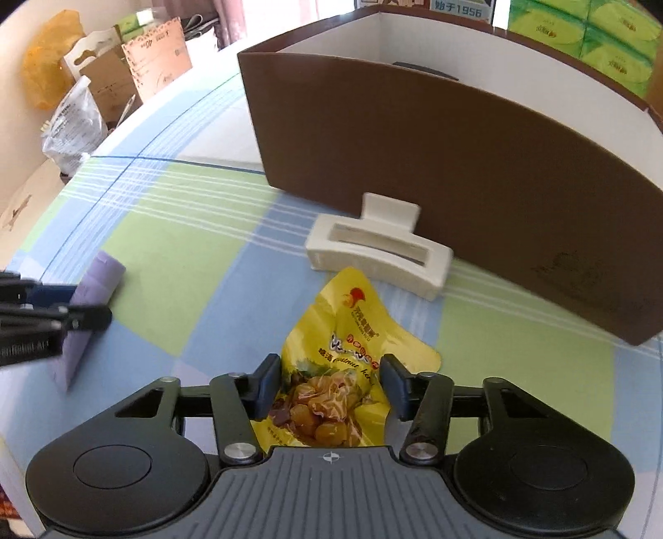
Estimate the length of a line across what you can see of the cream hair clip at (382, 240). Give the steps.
Real size ≈ 9.2 cm
Edge pixels: (314, 222), (451, 260)
Apparent size = √((451 - 314)² + (260 - 222)²) = 142 px
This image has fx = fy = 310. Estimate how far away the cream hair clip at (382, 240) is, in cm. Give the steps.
Distance = focal length × real size / apparent size = 310 × 9.2 / 142 = 20.1 cm
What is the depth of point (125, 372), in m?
0.18
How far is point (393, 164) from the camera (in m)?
0.17
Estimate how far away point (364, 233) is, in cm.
19.4
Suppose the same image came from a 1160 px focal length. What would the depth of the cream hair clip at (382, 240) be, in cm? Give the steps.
Distance = focal length × real size / apparent size = 1160 × 9.2 / 142 = 75.2 cm
